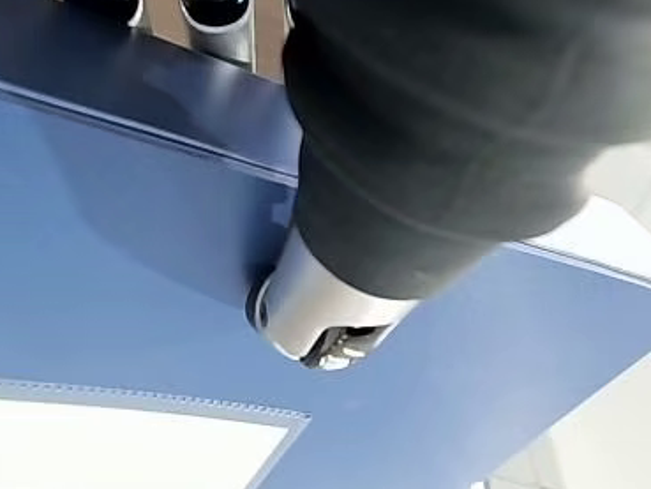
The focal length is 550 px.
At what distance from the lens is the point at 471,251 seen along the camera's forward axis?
0.076 metres

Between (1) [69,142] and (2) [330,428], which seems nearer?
(1) [69,142]

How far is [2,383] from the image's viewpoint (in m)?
0.116

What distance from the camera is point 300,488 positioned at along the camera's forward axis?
0.168m

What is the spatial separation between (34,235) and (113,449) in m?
0.068

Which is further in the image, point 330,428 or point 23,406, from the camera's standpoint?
point 330,428

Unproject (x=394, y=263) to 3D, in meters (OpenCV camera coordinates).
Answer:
(0.009, 0.003, 0.078)

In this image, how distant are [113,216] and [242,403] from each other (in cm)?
6.3

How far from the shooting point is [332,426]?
0.152m

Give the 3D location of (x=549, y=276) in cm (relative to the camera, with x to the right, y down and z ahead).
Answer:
(5.1, 0.7, 13.5)

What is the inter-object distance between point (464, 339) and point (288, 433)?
0.174 ft

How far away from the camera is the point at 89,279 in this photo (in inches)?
4.13

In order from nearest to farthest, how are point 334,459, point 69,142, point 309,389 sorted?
point 69,142, point 309,389, point 334,459

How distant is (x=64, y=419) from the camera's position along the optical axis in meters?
0.127

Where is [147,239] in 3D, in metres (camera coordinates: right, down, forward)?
(-0.034, -0.001, 0.102)

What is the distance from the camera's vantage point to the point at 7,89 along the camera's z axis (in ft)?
0.267

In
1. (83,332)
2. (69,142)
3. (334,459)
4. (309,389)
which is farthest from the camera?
(334,459)

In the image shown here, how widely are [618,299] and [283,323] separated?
0.093 m

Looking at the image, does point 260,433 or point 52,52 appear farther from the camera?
point 260,433

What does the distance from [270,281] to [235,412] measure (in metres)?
0.050

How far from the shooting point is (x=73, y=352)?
0.379 ft

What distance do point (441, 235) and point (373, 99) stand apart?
0.068 ft

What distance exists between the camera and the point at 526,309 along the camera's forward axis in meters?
0.140
